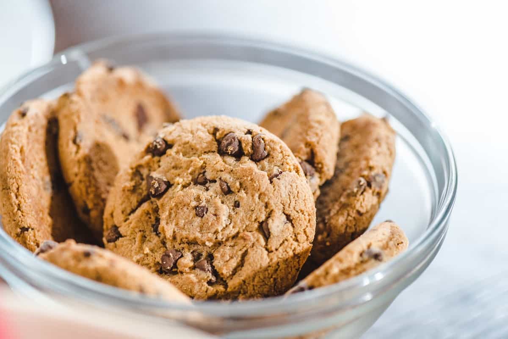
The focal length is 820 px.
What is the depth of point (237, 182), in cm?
23.6
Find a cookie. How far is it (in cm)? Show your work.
Location: (215, 209)
Edge pixels: (111, 191), (314, 227)
Apparent size = √((314 − 111)² + (227 − 191)²) = 206 px
Real size ≈ 5.9 cm
Distance from the camera = focal length × real size / apparent size = 820 × 5.9 / 206 = 23.5 cm
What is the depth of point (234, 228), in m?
0.23
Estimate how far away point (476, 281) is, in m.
0.31
